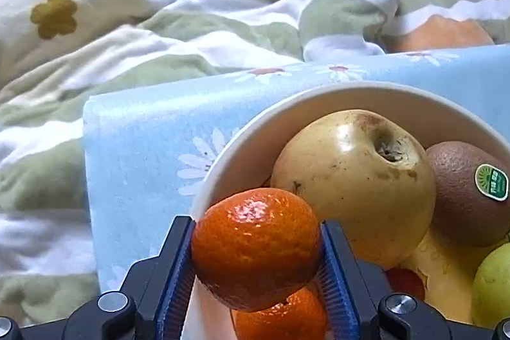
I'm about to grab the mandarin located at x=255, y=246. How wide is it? about 1.4 inches
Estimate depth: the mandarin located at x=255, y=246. about 3.8 inches
